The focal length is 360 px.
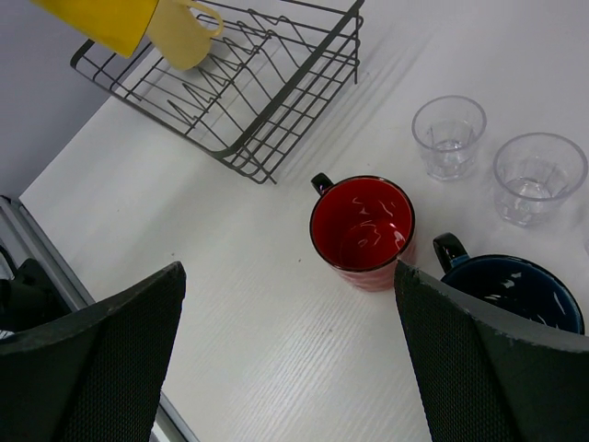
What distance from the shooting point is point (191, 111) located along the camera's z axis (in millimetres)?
566

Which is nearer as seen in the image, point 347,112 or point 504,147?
point 504,147

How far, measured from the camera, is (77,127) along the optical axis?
720 millimetres

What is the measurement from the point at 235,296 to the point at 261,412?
0.405 feet

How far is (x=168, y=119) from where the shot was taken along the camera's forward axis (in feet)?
1.91

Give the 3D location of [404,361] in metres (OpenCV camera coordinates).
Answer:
(0.100, 0.125, 0.321)

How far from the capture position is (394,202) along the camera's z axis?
0.32 metres

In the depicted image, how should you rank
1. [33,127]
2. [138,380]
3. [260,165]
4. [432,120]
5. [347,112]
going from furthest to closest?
[33,127] → [347,112] → [260,165] → [432,120] → [138,380]

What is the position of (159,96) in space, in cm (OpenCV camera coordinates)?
(-22.9, -21.6, 61.6)

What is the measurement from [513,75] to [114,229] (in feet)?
1.82

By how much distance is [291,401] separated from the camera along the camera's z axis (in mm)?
341

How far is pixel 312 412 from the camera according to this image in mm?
331

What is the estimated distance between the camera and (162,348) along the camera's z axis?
0.12 m

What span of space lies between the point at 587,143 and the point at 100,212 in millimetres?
622

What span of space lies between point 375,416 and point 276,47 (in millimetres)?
517

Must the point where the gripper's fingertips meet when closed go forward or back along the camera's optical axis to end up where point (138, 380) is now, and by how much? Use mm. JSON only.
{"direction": "back", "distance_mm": 45}

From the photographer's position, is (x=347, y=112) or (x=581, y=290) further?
(x=347, y=112)

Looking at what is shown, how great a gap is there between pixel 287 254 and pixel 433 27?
35.7cm

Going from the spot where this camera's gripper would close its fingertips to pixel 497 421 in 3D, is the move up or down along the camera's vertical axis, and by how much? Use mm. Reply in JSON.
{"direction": "down", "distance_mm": 22}

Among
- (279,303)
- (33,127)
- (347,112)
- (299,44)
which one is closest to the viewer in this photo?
(279,303)

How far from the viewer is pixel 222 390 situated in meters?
0.37

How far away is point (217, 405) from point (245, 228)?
19.6cm

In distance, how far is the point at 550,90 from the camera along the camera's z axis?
378 mm

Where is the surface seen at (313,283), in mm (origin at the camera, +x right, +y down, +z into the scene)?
(22, 65, 382)

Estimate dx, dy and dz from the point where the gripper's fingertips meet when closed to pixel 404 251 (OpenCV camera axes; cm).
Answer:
(8.9, 0.2, 13.1)

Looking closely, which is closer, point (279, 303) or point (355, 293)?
point (355, 293)

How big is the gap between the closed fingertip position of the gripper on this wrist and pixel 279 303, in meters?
0.25
